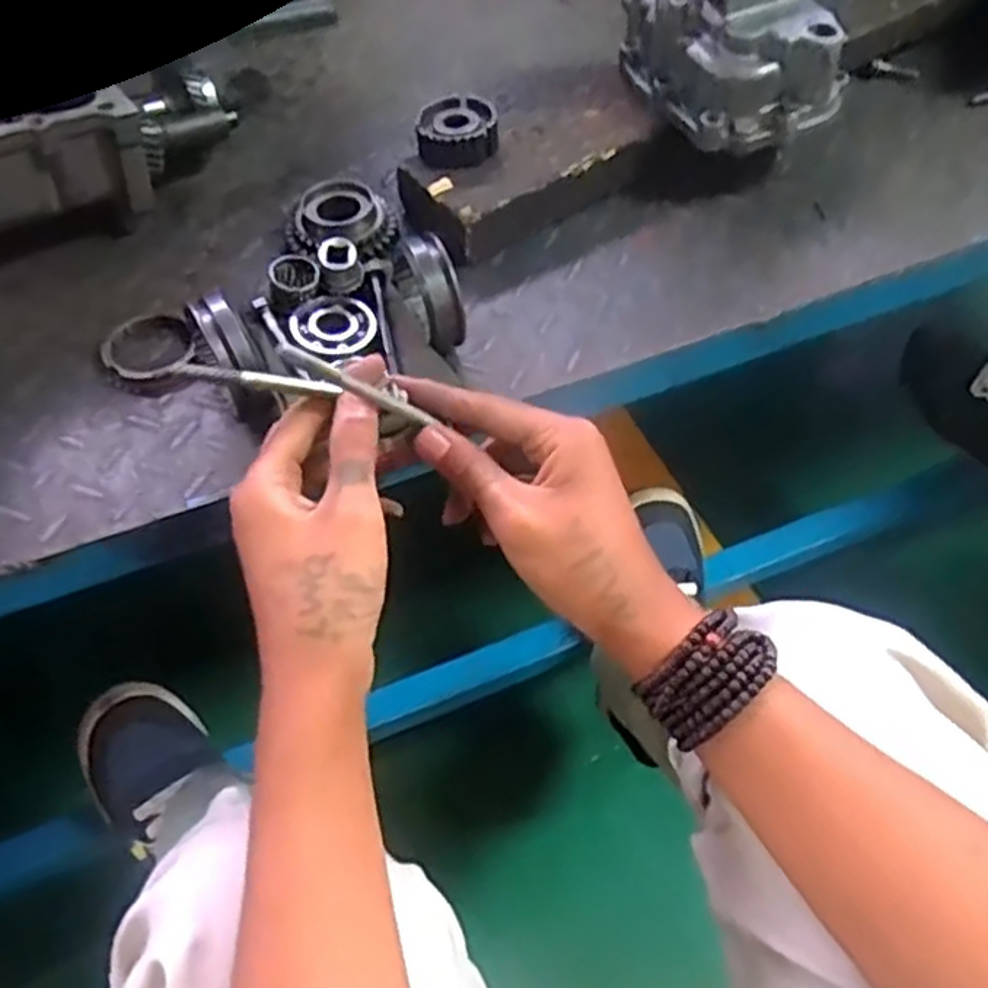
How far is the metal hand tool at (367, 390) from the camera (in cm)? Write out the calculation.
Edges: (279, 346), (439, 425)
True size across the line of sight ≈ 8.2 cm
Size in the image = √((439 − 279)² + (425 − 346)²) = 178 px
Focal length ≈ 880 px
Depth = focal length × true size ÷ size in the image = 880 × 8.2 ÷ 178 = 40.5 cm
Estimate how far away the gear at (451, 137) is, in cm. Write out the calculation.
Edges: (415, 132), (498, 132)
True size across the line of sight ≈ 5.8 cm
Size in the image = 498 − 415 = 83 px
Depth = focal length × true size ÷ size in the image = 880 × 5.8 ÷ 83 = 61.5 cm
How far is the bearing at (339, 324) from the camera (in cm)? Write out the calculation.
Edges: (287, 328), (379, 329)
True size across the line of sight ≈ 5.6 cm
Size in the image = √((379 − 287)² + (329 − 328)²) = 92 px
Depth = focal length × true size ÷ size in the image = 880 × 5.6 ÷ 92 = 53.6 cm
